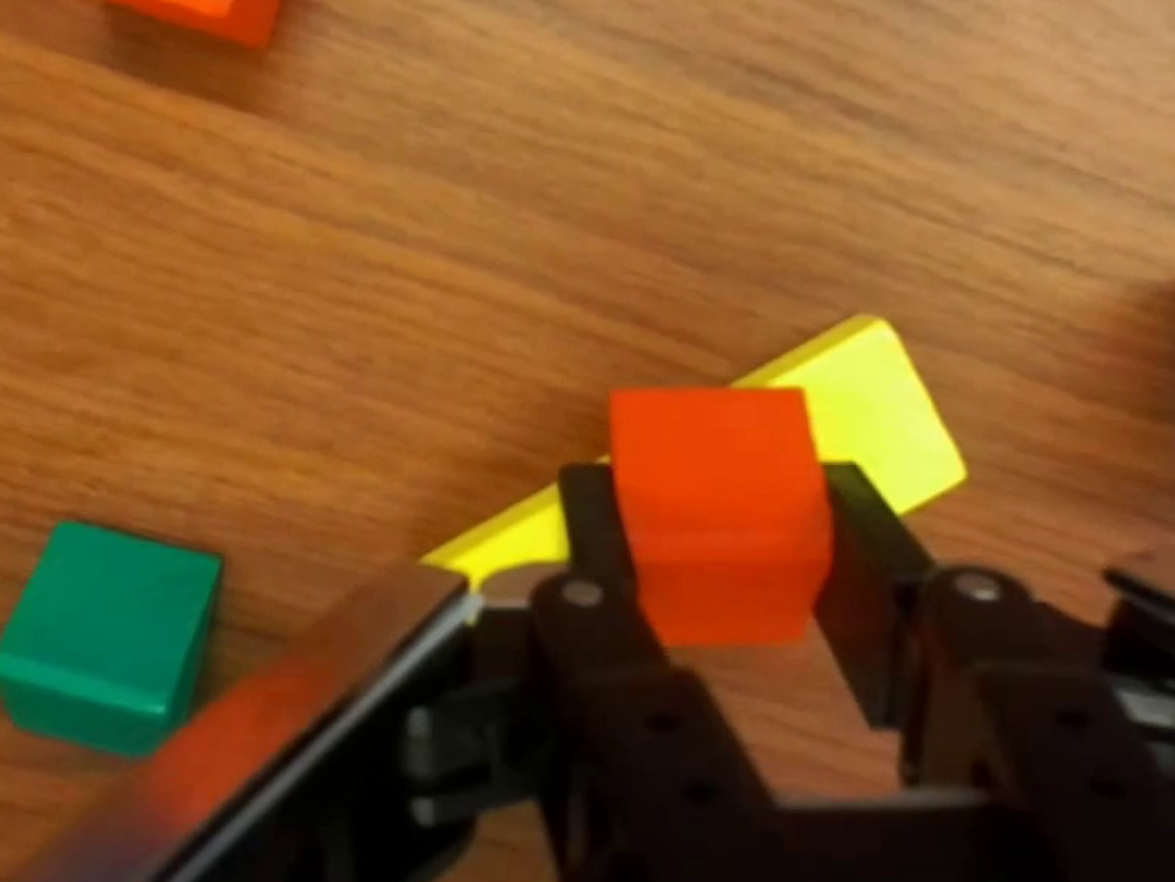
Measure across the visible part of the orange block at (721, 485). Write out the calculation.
Real span ≈ 3.8 cm
Edge pixels: (718, 389), (726, 642)
Span in pixels = sqrt((726 - 718)^2 + (642 - 389)^2) = 253 px
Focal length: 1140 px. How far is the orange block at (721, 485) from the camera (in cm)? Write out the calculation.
Depth = focal length * real span / span in pixels = 1140 * 3.8 / 253 = 17.1 cm
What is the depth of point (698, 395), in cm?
17.1
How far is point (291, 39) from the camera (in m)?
0.193
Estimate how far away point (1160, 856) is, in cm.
7.9
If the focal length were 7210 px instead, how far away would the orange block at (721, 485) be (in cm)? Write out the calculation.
Depth = focal length * real span / span in pixels = 7210 * 3.8 / 253 = 108.3 cm
